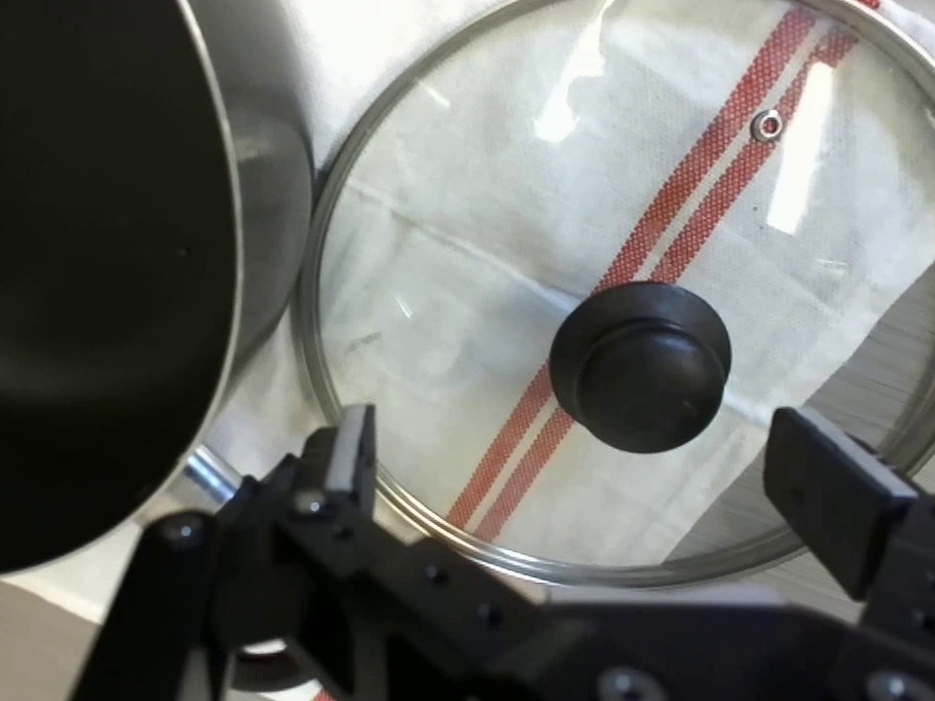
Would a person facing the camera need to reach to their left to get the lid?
Yes
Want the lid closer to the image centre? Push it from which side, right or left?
Right
